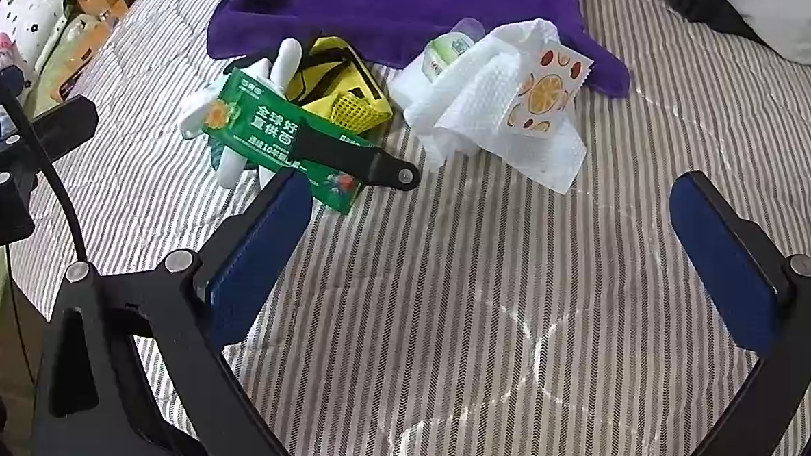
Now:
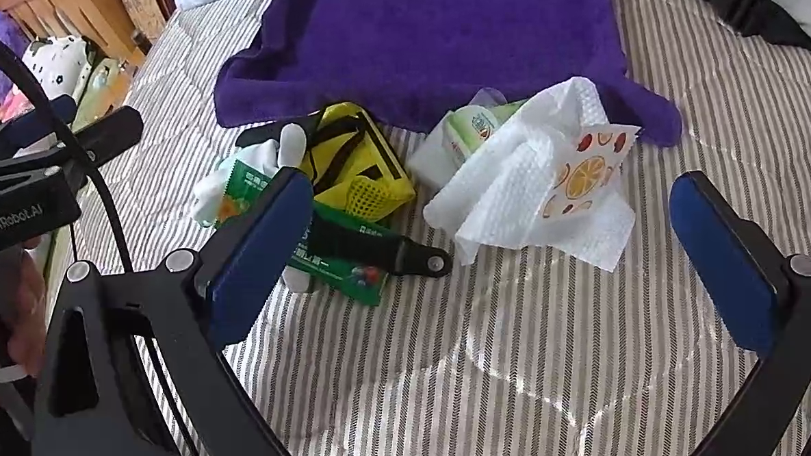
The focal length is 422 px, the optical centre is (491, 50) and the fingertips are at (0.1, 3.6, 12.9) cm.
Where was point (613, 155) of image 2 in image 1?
[569, 80]
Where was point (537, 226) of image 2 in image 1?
[502, 132]
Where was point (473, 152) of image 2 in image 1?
[451, 63]
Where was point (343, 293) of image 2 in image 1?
[317, 198]
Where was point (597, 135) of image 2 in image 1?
[557, 54]
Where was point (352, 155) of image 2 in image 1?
[338, 78]
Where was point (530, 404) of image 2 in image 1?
[487, 313]
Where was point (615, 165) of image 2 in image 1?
[570, 92]
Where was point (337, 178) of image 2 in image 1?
[324, 93]
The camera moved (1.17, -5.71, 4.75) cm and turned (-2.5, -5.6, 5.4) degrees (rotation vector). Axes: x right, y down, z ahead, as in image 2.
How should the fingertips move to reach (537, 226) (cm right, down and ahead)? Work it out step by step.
In image 1: (502, 132)
Lens distortion: too large to triangulate
Depth by eye ≈ 21.1 cm
Right of the camera ≈ 2.4 cm
Down from the camera ≈ 9.5 cm
From the fingertips = (right, down, depth) - fingertips = (2.4, 9.5, 21.1) - (0.1, 3.6, 12.9) = (2.3, 5.9, 8.2) cm
If I closed now, would that point be between the fingertips? no
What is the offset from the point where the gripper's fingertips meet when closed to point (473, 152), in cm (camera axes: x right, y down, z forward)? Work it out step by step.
In image 1: (451, 63)
Lens distortion: small
Without the rotation = (451, 63) rotated by (2.5, 5.6, -5.4) degrees = (493, 46)
Parallax in y = 46 - 152 = -106 px
Pixels from centre = 46 - 50 = -4 px
Depth = (focal length × move down - pixels from centre × move ahead) / parallax = (422 × (-5.71) - (-4) × 4.75) / (-106) = (-2409.62 - (-19)) / (-106) = -2390.62 / (-106) = 22.6 cm
Right of the camera ≈ -1.0 cm
Down from the camera ≈ 5.6 cm
From the fingertips = (right, down, depth) - fingertips = (-1.0, 5.6, 22.6) - (0.1, 3.6, 12.9) = (-1.1, 2.0, 9.7) cm
If I closed now, would that point be between the fingertips? no
